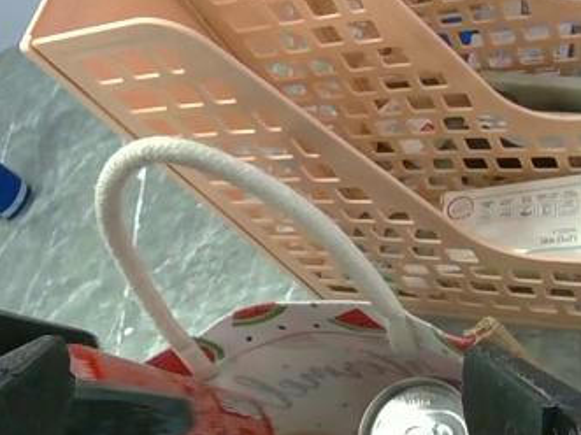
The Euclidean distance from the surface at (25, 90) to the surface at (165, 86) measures 0.631 m.
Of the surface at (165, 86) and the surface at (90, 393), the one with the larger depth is the surface at (165, 86).
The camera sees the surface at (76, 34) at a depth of 0.266 m.
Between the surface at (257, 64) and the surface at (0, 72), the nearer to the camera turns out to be the surface at (257, 64).
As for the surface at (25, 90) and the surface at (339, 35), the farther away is the surface at (25, 90).
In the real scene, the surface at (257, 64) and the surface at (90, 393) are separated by 0.232 m, point to point.
